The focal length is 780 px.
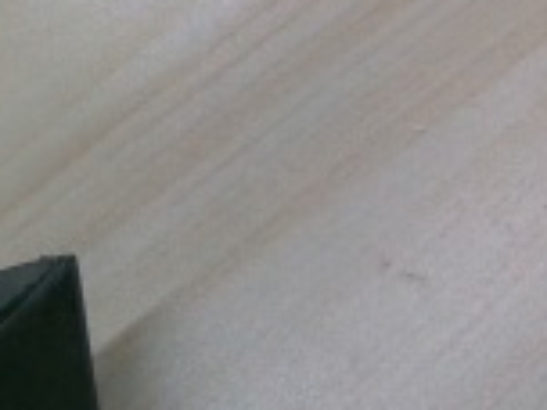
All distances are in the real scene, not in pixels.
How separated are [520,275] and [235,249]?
3.9 cm

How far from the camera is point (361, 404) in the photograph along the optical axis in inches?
3.84

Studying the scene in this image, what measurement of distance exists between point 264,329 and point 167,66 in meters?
0.047

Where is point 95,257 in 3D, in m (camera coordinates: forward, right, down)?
(0.113, -0.024, 0.007)

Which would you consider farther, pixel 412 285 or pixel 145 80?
pixel 145 80

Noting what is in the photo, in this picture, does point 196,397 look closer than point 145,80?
Yes

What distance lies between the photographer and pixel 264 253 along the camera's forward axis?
0.360 feet

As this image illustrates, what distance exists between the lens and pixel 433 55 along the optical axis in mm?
122

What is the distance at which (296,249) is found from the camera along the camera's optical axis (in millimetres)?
109

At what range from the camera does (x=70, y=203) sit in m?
0.118

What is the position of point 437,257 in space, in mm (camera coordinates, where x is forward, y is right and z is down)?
(106, 23, 7)

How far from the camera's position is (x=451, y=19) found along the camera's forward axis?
0.125 meters

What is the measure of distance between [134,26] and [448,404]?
7.9 cm

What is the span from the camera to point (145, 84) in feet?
0.415

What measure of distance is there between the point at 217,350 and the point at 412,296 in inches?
1.05

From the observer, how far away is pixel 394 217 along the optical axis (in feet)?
0.360

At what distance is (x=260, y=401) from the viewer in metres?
0.100

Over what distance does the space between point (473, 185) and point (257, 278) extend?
1.32 inches

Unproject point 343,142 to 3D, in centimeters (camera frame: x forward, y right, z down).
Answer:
(11.7, 1.1, -0.9)
